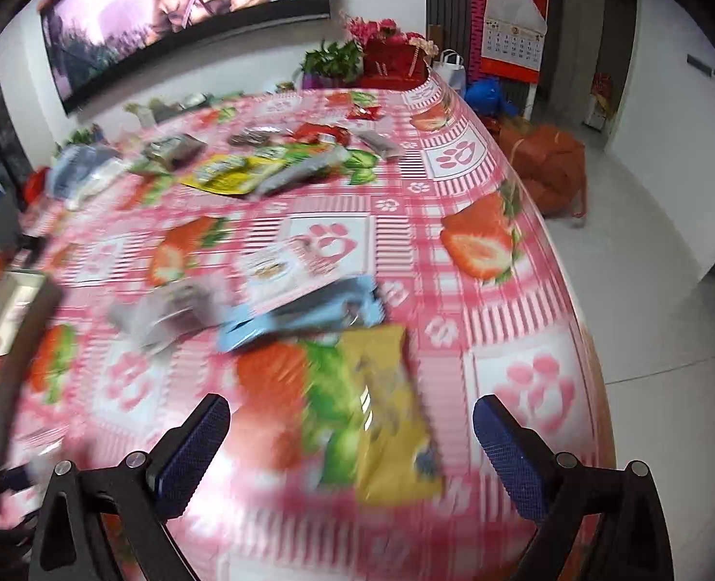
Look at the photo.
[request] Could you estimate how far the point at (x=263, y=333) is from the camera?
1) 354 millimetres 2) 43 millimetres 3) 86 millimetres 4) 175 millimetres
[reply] 4)
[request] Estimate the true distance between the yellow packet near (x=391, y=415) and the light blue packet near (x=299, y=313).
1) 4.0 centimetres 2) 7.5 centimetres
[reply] 2)
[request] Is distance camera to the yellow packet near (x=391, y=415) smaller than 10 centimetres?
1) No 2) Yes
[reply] 1)
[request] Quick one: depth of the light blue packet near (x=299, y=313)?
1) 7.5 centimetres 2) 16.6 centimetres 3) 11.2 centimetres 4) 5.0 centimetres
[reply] 2)
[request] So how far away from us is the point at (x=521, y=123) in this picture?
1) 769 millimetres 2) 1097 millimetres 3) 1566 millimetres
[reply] 2)
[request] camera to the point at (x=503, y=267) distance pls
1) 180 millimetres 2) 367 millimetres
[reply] 1)
